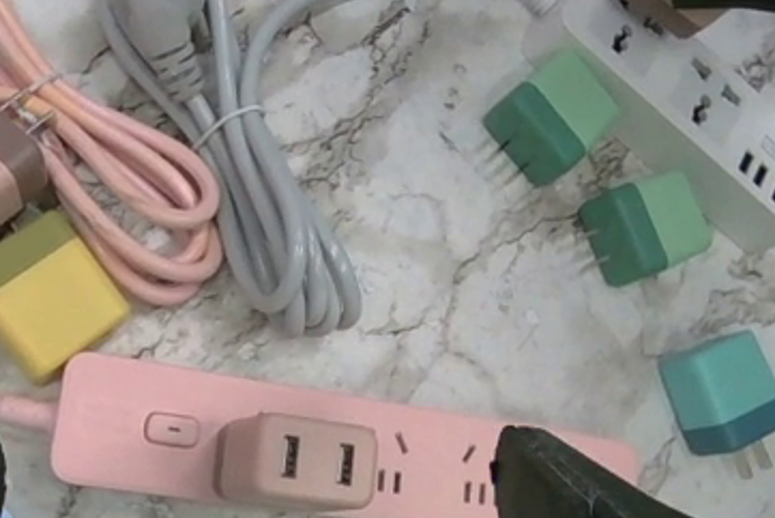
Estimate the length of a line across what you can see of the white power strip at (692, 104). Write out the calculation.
Physical span ≈ 5.7 cm
Edges: (642, 162), (726, 67)
Apparent span = √((726 - 642)² + (162 - 67)²) = 127 px
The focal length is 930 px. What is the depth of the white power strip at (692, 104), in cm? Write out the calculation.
Distance = focal length · physical span / apparent span = 930 · 5.7 / 127 = 41.7 cm
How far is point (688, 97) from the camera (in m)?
0.417
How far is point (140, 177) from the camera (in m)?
0.345
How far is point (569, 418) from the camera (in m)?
0.401
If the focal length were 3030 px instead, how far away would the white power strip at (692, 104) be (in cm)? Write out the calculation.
Distance = focal length · physical span / apparent span = 3030 · 5.7 / 127 = 136.0 cm
